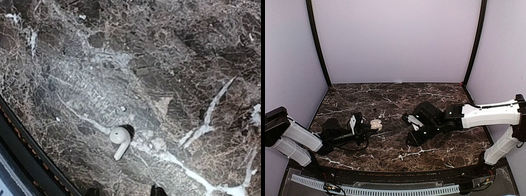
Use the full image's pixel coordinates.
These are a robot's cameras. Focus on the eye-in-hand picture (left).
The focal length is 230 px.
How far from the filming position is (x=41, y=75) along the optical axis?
0.233 m

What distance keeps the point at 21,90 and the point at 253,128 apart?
23.5 cm

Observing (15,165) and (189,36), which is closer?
(189,36)

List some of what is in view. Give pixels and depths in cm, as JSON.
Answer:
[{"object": "white earbud", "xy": [120, 140], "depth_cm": 20.0}]

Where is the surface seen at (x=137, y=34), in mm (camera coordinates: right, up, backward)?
(6, 56, -199)

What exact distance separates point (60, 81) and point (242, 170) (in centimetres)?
18.8

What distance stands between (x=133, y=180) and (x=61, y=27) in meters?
0.164

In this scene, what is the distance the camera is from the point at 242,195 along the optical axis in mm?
178

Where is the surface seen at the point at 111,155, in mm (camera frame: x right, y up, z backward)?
(-18, -53, -214)

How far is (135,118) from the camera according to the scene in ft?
0.671

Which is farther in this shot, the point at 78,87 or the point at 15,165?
the point at 15,165

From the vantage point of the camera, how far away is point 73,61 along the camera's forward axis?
0.220m

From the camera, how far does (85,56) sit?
8.50 inches

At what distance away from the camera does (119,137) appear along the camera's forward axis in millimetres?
200

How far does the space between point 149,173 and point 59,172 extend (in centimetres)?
9.7

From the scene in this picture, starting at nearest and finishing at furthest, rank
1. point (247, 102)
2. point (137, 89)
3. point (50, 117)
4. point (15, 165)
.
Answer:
point (247, 102) < point (137, 89) < point (50, 117) < point (15, 165)

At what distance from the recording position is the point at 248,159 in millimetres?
176

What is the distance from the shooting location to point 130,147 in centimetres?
20.7
